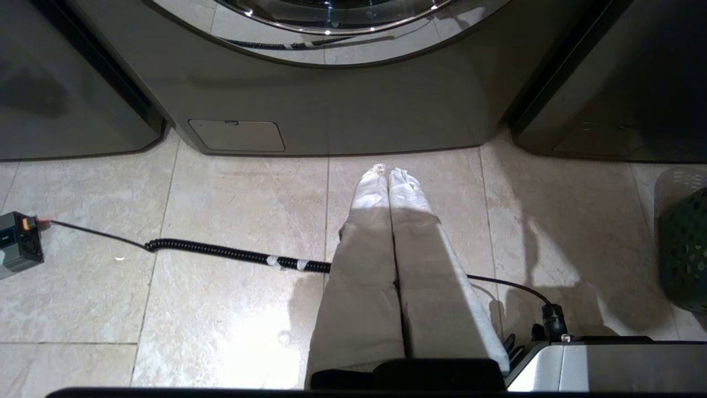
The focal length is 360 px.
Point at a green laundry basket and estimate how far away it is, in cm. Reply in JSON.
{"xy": [683, 219], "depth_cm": 66.0}
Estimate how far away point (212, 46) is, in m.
0.469
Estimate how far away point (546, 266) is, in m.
0.701
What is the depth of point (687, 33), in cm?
46.2
